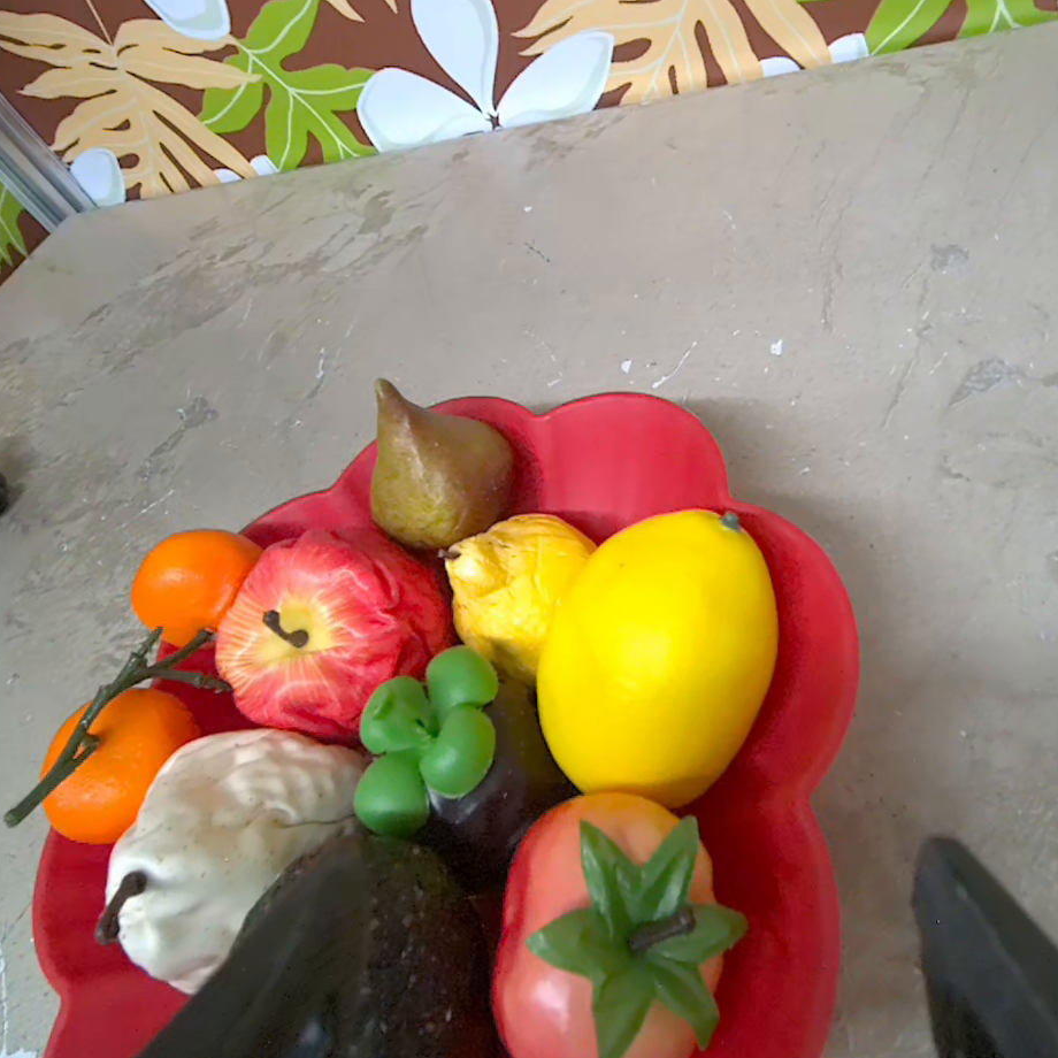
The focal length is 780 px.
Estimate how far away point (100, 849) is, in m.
0.247
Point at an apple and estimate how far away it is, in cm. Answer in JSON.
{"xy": [340, 614], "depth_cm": 24.1}
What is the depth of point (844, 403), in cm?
31.7
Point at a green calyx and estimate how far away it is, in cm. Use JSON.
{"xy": [639, 941], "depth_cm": 16.6}
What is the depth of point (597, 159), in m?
0.494
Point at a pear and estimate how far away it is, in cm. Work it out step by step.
Position in the image: (441, 495)
Edge pixels: (377, 463), (513, 470)
Apparent span = sqrt((513 - 377)^2 + (470 - 463)^2) = 136 px
Actual span: about 4.8 cm
Depth = focal length * actual span / apparent span = 780 * 4.8 / 136 = 27.5 cm
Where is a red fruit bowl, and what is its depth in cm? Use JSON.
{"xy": [625, 461], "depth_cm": 28.3}
